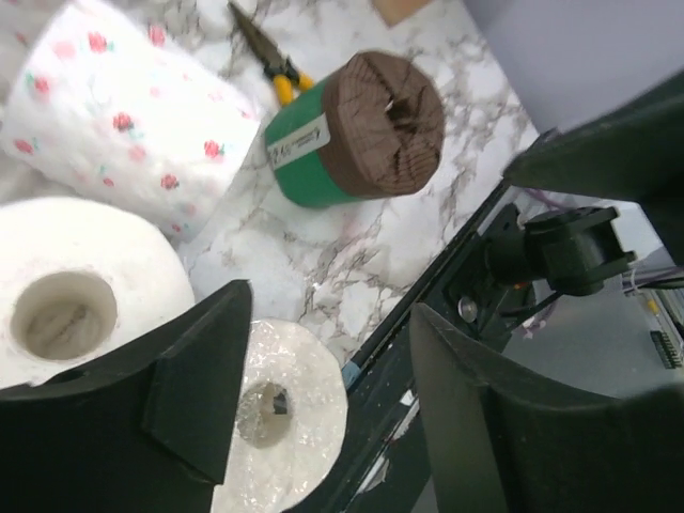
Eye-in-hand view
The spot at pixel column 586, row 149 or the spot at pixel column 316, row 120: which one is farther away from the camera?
The spot at pixel column 316, row 120
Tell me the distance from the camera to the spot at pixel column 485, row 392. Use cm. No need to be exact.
7cm
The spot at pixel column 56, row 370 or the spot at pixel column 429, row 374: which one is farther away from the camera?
The spot at pixel column 56, row 370
